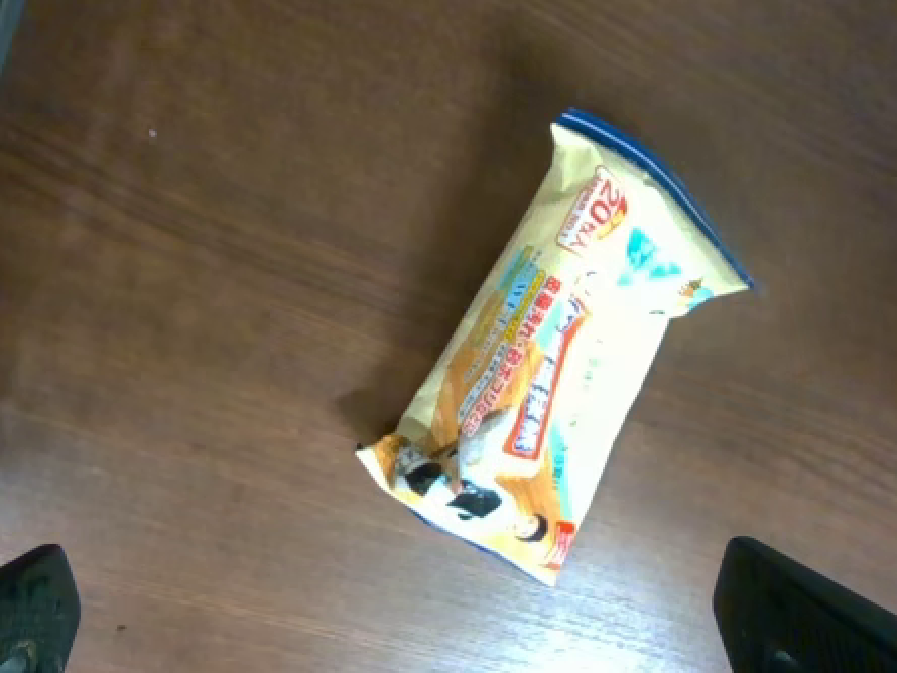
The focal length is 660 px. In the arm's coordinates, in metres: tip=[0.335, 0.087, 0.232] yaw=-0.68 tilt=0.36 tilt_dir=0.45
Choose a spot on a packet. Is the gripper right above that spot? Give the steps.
Packet: pixel (490, 458)
Going straight down, the gripper lands at: (324, 349)
Gap right in the image ≈ 0.072 m
Gap up in the image ≈ -0.043 m
Image right, in the arm's axes = (cos(yaw), sin(yaw)) = (cos(-0.68), sin(-0.68)) = (0.778, -0.629)
Image up, in the arm's axes = (-sin(yaw), cos(yaw)) = (0.629, 0.778)
Move = gap right × image right + gap up × image up = 0.072 × (0.778, -0.629) + (-0.043) × (0.629, 0.778) = (0.029, -0.079) m
Goal = tip + move = (0.335, 0.087) + (0.029, -0.079) = (0.364, 0.008) m
Distance to move = √(0.029² + (-0.079)²) = 0.084 m
Lined up (within 0.02 m)? 0.084 ≥ 0.02, so no
